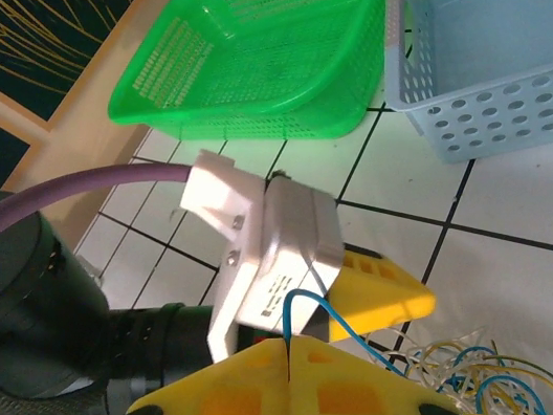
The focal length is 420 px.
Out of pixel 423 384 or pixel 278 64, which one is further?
pixel 278 64

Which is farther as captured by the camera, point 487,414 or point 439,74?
point 439,74

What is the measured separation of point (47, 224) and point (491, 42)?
36.1 cm

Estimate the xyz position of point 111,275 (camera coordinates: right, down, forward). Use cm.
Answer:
(-21.0, 8.6, 52.6)

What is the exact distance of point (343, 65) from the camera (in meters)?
0.309

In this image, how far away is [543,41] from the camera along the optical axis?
31.8 centimetres

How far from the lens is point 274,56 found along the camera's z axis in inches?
21.17

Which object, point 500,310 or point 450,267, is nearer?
point 500,310

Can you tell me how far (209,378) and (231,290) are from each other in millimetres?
69

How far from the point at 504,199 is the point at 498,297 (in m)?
0.070

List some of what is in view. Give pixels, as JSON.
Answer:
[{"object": "cables", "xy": [493, 387]}]

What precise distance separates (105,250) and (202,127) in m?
0.228

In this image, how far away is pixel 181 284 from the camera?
438 mm

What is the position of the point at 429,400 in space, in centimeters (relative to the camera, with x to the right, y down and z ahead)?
(2.4, 3.0, 6.4)

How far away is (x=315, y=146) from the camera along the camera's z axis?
0.420 meters

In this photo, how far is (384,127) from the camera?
37.7 cm

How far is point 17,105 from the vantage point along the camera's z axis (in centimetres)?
59.9

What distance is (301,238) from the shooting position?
13.4 centimetres
